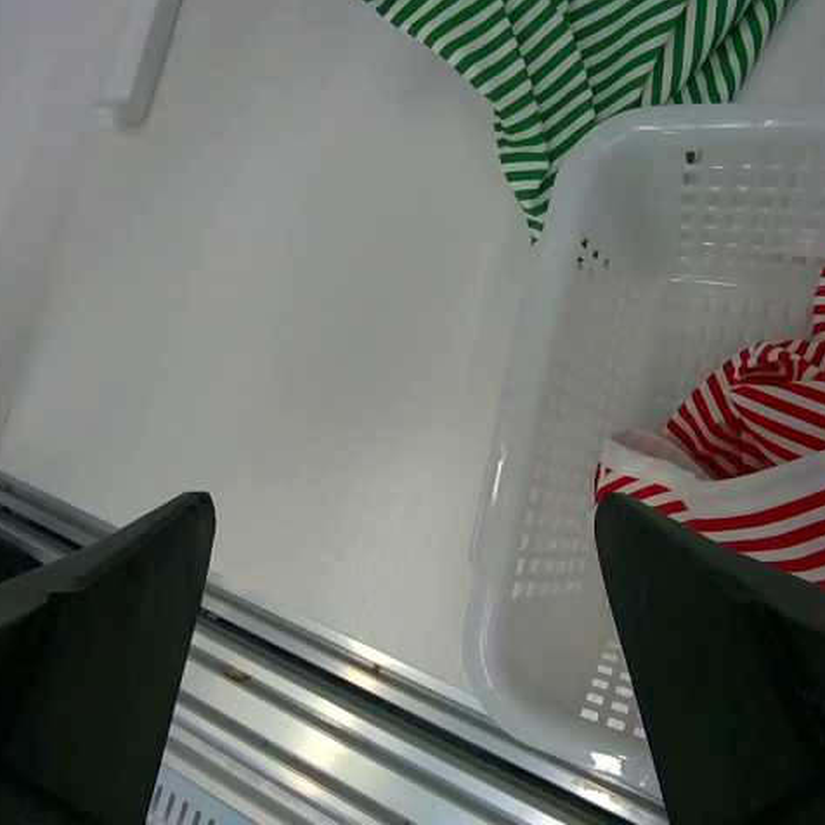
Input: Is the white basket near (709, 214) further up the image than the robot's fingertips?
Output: yes
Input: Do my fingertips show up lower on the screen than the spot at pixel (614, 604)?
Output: no
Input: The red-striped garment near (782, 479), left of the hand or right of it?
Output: right
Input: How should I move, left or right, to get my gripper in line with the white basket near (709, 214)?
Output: right
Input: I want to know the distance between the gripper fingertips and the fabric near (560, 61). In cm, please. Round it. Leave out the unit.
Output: 28
